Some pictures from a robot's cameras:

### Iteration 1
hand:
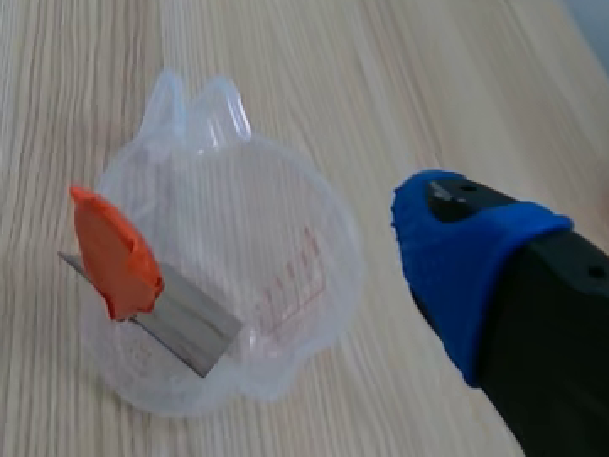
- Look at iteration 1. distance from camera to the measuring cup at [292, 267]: 26.4 cm

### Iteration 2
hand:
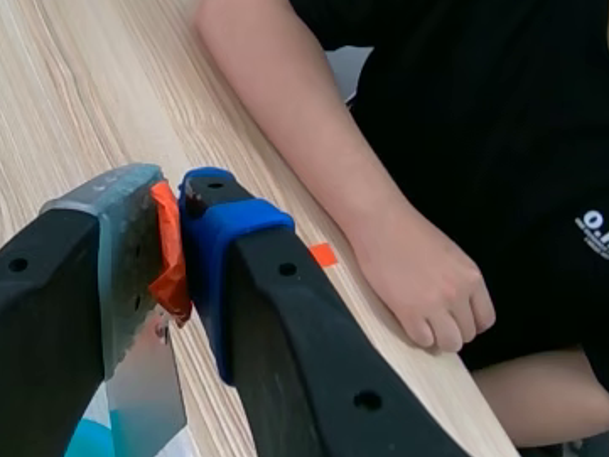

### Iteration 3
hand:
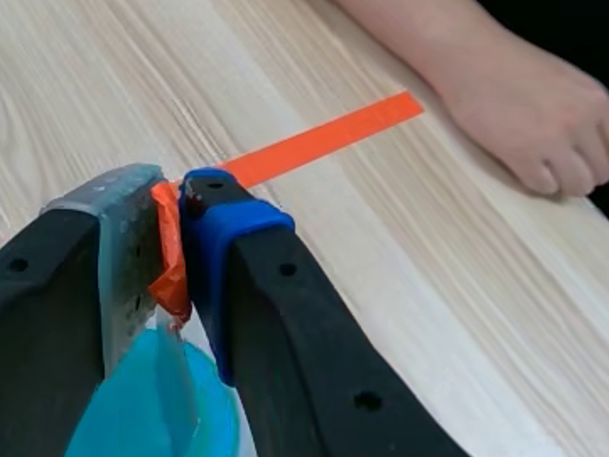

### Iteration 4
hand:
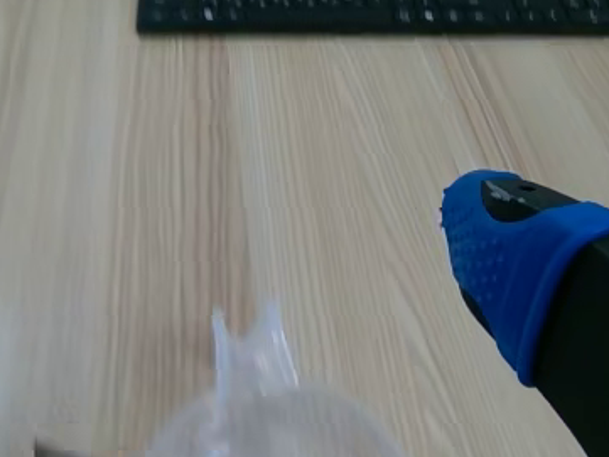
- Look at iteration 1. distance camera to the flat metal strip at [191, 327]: 27.8 cm
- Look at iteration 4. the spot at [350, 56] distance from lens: 48.9 cm
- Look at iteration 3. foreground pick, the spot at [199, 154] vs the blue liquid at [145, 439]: the blue liquid at [145, 439]
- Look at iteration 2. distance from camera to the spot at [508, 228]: 60.9 cm
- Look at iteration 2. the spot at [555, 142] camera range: 55.6 cm
